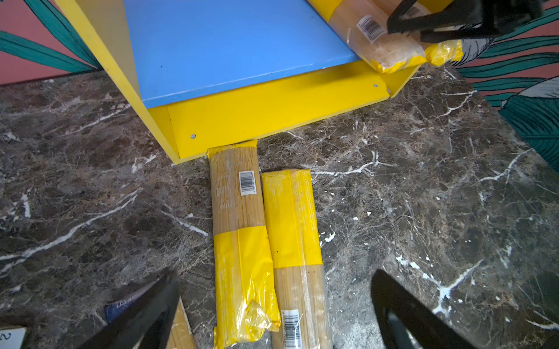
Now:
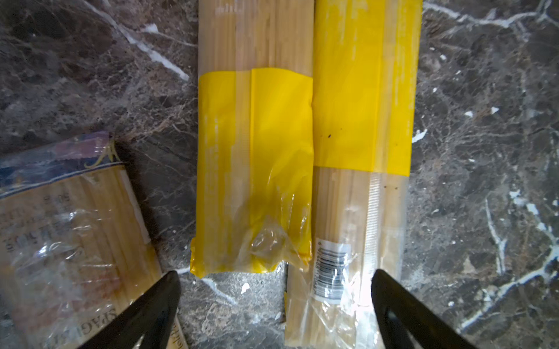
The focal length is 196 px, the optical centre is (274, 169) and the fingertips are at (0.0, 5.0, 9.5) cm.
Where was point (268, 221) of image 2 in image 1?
[253, 305]
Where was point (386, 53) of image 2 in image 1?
[296, 207]
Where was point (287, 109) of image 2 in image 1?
[255, 243]
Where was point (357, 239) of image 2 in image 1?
[300, 305]
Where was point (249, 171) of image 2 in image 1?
[241, 279]
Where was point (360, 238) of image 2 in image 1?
[302, 304]
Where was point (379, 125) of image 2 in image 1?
[299, 241]
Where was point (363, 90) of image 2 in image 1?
[289, 226]
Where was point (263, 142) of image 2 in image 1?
[246, 262]
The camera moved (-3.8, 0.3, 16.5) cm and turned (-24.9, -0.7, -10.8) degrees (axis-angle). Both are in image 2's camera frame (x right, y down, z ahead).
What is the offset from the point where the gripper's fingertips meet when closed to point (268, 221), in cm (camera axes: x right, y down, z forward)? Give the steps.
Same point in image 1: (253, 305)
Lens distortion: small
Without the rotation = (253, 305) rotated by (24.9, 0.7, 10.8) degrees = (245, 199)
Parallax in x = 245 - 268 = -23 px
Pixels from centre = 245 - 274 = -29 px
Depth = (focal length × move right - pixels from centre × move ahead) / parallax = (196 × (-3.8) - (-29) × 16.5) / (-23) = (-744.8 - (-478.5)) / (-23) = -266.3 / (-23) = 11.6 cm
Right of the camera ≈ -0.4 cm
Down from the camera ≈ 2.9 cm
Offset = (right, down, depth) - fingertips = (-0.4, 2.9, 11.6) - (0.0, 5.0, 9.5) = (-0.4, -2.1, 2.1) cm
Between the fingers? no
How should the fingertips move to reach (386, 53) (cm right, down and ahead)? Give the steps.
Same point in image 1: (296, 207)
Lens distortion: small
Without the rotation = (296, 207) rotated by (24.9, 0.7, 10.8) degrees = (299, 125)
Parallax in x = 299 - 386 = -87 px
Pixels from centre = 299 - 274 = 25 px
Depth = (focal length × move right - pixels from centre × move ahead) / parallax = (196 × (-3.8) - 25 × 16.5) / (-87) = (-744.8 - 412.5) / (-87) = -1157.3 / (-87) = 13.3 cm
Right of the camera ≈ 7.6 cm
Down from the camera ≈ -7.4 cm
Offset = (right, down, depth) - fingertips = (7.6, -7.4, 13.3) - (0.0, 5.0, 9.5) = (7.6, -12.4, 3.8) cm
Between the fingers? no
